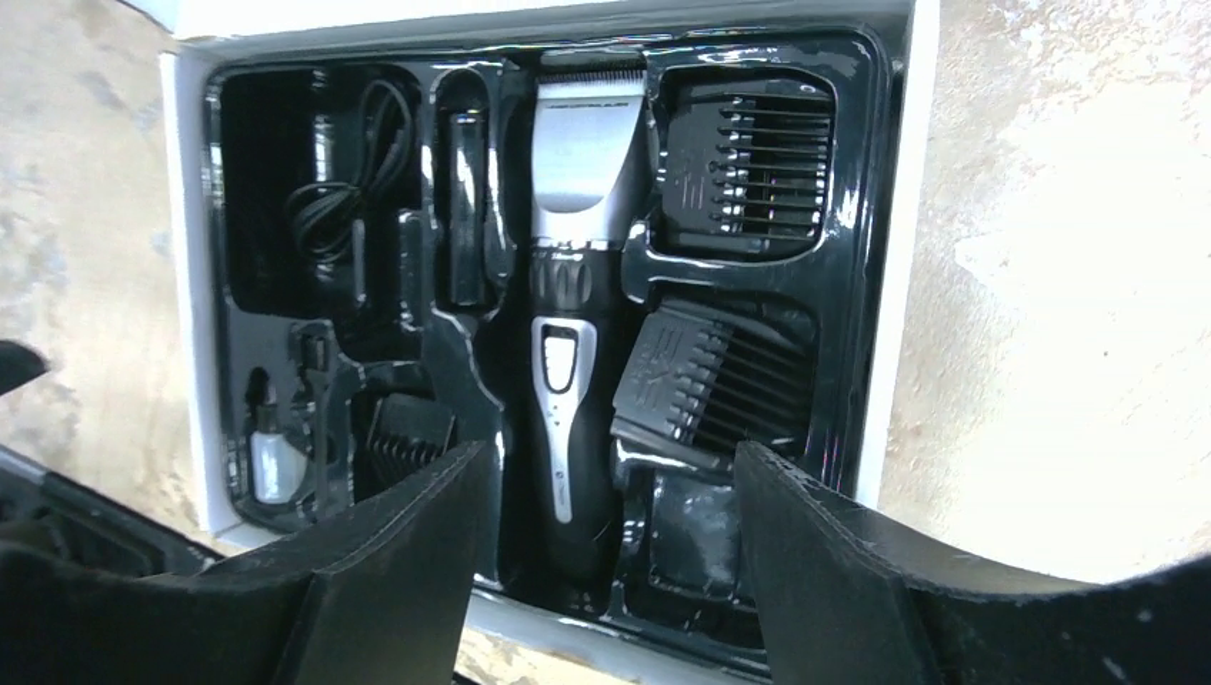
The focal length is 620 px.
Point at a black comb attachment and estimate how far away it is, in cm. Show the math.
Pixel: (746, 181)
Opposite edges: (739, 259), (754, 81)
Apparent size = sqrt((754 - 739)**2 + (259 - 81)**2) = 179 px
Actual size ~ 4.8 cm
Distance = focal length * actual size / apparent size = 620 * 4.8 / 179 = 16.6 cm
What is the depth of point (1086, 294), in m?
0.189
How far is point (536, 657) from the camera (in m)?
0.295
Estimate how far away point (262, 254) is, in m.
0.264
